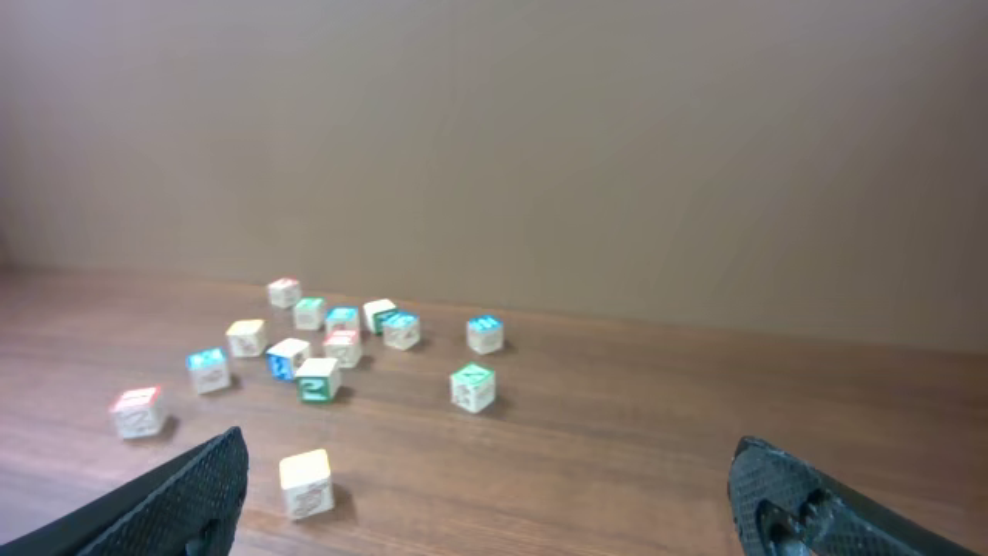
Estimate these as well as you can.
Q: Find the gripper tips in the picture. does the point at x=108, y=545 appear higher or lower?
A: In the picture, the point at x=108, y=545 appears lower than the gripper tips.
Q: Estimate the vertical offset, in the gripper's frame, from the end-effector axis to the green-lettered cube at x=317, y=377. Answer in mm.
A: It's 202 mm down.
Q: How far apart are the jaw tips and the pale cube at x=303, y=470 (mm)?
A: Roughly 289 mm.
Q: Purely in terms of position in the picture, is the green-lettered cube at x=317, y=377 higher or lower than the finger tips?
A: The green-lettered cube at x=317, y=377 is higher in the picture.
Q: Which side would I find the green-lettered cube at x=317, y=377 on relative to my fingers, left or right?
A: Looks like left.
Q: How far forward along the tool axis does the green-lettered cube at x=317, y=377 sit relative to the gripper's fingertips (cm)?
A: The green-lettered cube at x=317, y=377 is 30.4 cm ahead.
